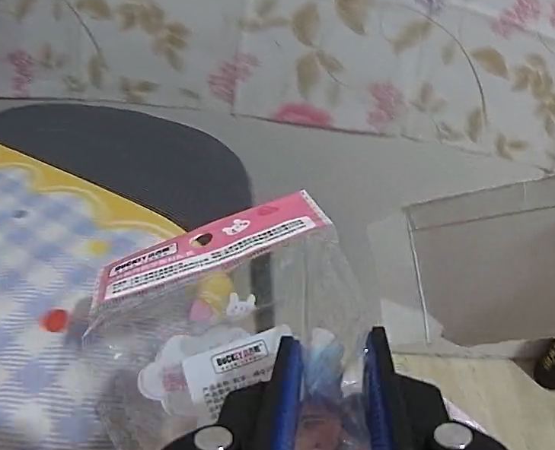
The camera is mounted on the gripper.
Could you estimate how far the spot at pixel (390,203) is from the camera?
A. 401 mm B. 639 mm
B.
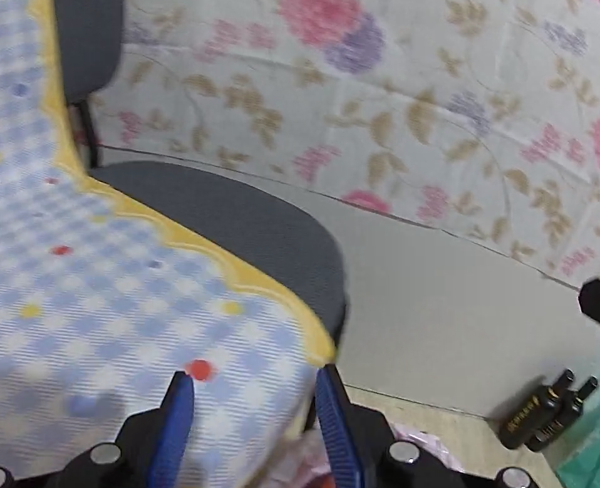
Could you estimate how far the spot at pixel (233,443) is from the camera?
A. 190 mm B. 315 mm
A.
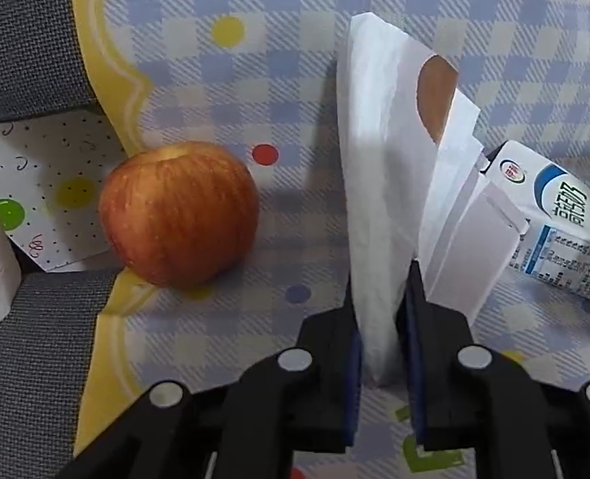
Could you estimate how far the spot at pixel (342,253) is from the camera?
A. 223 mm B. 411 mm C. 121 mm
A.
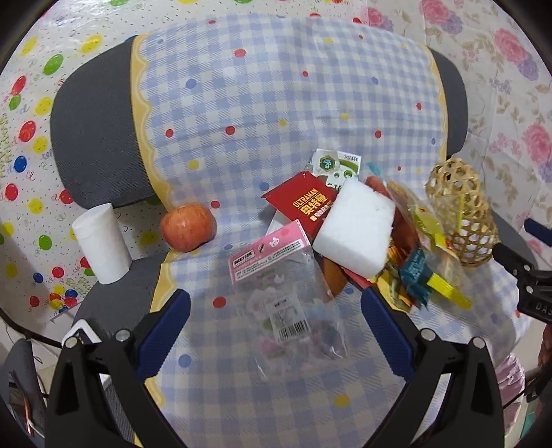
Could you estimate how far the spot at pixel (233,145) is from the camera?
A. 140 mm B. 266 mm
B.
